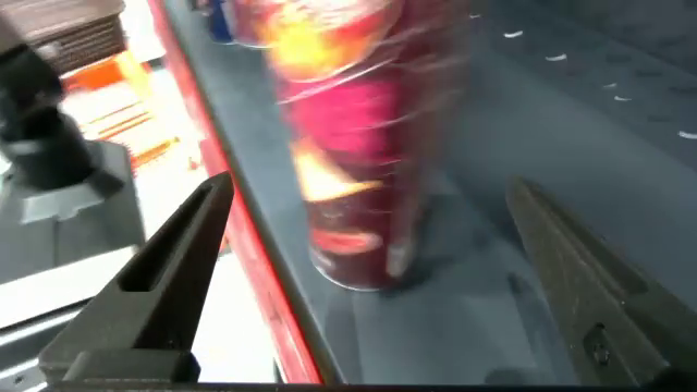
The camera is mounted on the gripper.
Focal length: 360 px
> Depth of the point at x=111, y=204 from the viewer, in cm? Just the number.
45.3
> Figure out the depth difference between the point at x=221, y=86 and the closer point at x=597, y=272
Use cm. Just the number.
30.6
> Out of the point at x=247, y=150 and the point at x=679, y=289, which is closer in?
point at x=679, y=289
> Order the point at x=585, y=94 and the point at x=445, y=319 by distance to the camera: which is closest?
point at x=445, y=319
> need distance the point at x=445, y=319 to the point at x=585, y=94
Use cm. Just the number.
27.6
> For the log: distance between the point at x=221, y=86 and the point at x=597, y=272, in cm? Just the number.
38.7
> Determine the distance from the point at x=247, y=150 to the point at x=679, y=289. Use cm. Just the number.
32.1
